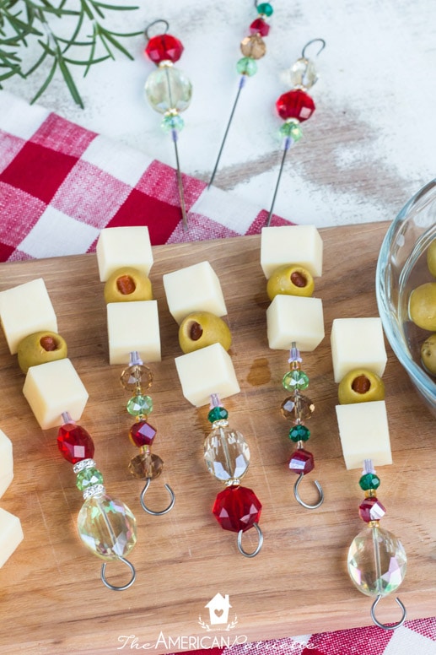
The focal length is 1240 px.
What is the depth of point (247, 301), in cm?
45.9
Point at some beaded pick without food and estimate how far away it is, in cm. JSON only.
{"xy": [169, 92], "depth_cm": 50.4}
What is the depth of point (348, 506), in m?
0.427
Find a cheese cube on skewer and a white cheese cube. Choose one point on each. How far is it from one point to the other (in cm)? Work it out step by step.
Cheese cube on skewer: at (364, 433), depth ≈ 42.3 cm
White cheese cube: at (54, 392), depth ≈ 42.7 cm
Difference across the image ≈ 10.7 cm
Depth difference = 42.7 - 42.3 = 0.4 cm
Distance = sqrt(difference across the image^2 + depth difference^2) = sqrt(10.7^2 + 0.4^2) = 10.7 cm
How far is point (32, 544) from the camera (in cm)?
42.0
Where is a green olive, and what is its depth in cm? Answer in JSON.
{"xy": [203, 332], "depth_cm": 43.7}
